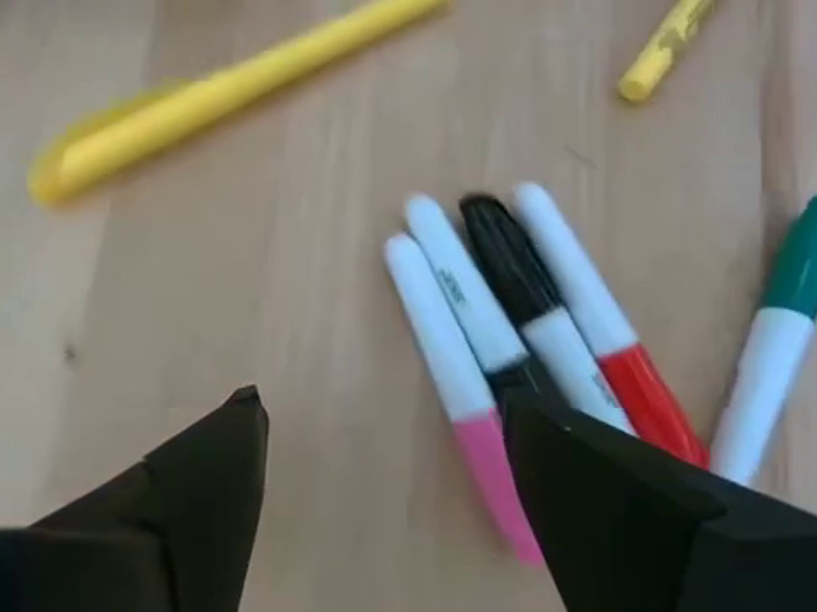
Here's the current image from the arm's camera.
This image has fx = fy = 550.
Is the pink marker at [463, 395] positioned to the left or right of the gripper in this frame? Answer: right
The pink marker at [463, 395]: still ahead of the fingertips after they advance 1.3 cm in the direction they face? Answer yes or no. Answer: Yes
